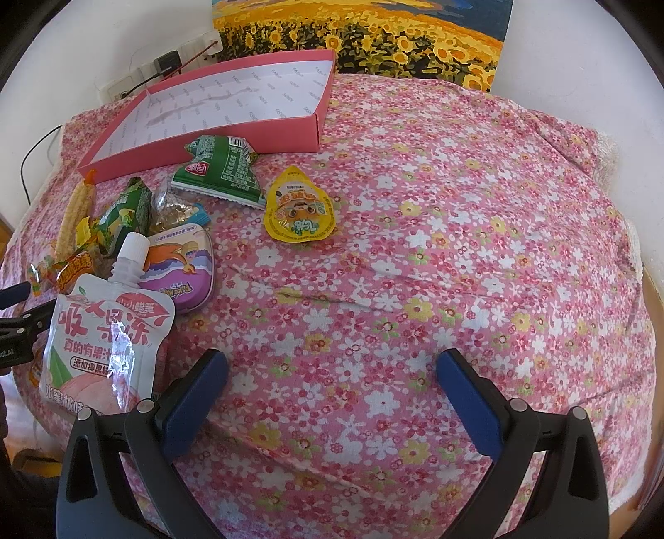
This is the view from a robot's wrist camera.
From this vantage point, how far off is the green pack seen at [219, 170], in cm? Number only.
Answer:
12.4
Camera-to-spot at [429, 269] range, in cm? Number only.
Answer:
12.4
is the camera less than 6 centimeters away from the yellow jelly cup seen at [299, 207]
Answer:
no
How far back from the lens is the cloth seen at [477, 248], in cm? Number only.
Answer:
13.0
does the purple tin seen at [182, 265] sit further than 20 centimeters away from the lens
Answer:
no
